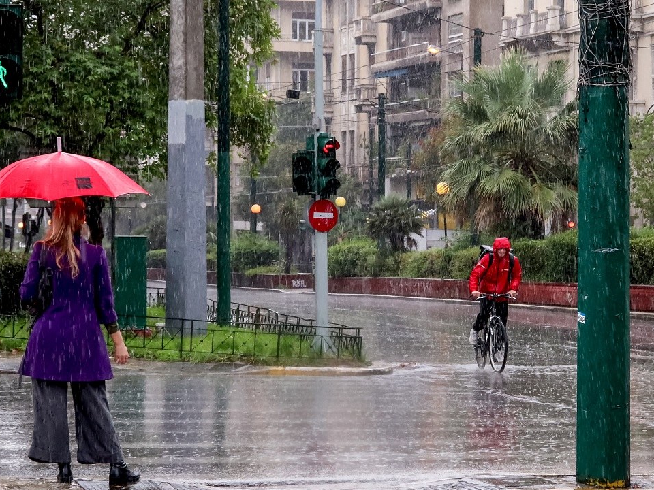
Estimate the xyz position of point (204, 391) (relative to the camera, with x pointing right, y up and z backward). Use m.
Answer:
(-1.51, -1.80, -14.54)

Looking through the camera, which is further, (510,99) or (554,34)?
(554,34)

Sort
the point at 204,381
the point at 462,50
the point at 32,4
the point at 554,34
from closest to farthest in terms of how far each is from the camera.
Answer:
the point at 204,381 < the point at 32,4 < the point at 554,34 < the point at 462,50

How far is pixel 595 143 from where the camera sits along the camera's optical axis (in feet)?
24.7

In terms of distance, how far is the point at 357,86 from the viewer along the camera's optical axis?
6981 centimetres

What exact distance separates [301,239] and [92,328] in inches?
2206

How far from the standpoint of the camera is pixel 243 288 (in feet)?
184

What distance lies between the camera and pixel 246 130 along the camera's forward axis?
93.8 ft

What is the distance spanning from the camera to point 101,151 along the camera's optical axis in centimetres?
2510

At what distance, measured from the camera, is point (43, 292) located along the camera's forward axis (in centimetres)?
752

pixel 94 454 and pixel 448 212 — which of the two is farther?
pixel 448 212

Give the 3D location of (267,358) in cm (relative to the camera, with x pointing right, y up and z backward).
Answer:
(-91, -172, -1802)

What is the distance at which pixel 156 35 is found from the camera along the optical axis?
2644 cm

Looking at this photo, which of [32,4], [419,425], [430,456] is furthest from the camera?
[32,4]

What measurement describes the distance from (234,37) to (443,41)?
3672cm

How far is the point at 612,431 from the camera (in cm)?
760

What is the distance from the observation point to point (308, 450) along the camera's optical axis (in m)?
10.2

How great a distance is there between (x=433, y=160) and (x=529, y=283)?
17.8 meters

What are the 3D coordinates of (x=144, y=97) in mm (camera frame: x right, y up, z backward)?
(-3793, 3059, -24548)

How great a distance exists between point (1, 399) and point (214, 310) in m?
15.2

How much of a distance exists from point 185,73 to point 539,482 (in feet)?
46.0

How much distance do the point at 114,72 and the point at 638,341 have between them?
38.9 feet

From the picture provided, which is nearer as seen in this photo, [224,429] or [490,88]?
[224,429]
